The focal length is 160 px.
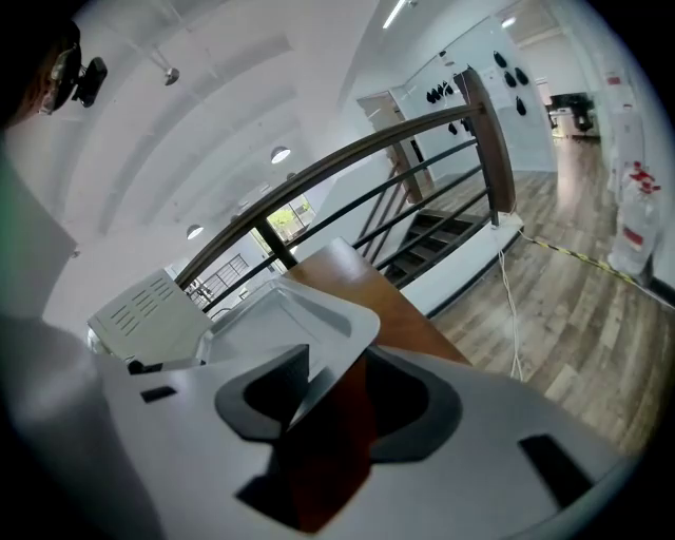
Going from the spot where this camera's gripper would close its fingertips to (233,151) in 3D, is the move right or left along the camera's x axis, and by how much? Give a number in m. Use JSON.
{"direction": "left", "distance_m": 2.542}

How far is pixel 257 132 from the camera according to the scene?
290.6cm

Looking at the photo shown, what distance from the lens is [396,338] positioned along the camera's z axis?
149 millimetres

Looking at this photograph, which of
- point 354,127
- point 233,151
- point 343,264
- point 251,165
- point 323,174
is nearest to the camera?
point 343,264

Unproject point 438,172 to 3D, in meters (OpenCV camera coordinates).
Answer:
(2.201, -2.059, 2.816)

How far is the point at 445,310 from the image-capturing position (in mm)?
842

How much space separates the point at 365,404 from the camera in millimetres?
108

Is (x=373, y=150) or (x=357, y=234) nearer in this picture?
(x=373, y=150)

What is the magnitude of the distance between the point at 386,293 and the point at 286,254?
575 mm

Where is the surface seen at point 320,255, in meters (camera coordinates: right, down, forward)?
(-0.054, -0.034, 0.493)

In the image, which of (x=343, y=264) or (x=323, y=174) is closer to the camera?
(x=343, y=264)

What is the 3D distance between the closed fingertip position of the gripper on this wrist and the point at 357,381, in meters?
0.067

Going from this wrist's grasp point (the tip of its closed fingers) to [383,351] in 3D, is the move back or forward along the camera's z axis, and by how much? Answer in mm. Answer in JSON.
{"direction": "back", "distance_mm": 26}

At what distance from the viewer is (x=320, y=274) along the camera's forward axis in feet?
1.232

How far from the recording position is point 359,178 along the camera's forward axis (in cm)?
195.9

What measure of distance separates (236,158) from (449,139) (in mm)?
4942

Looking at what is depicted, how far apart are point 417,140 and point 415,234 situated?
2.454m

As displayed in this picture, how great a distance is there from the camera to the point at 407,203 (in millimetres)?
2146

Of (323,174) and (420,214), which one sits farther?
(420,214)

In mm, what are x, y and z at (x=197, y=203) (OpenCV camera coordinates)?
(-4084, -1866, 3564)

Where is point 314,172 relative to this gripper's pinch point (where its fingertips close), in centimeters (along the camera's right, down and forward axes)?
(-8.3, -43.0, 46.9)

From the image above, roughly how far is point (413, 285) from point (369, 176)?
1.636m

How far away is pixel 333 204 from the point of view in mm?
1988

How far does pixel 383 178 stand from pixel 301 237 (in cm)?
188.1

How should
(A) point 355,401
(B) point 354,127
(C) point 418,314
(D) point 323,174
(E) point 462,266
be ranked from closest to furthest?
(A) point 355,401, (C) point 418,314, (D) point 323,174, (E) point 462,266, (B) point 354,127

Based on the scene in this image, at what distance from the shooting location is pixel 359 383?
12.8 cm

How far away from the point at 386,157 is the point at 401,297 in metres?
2.443
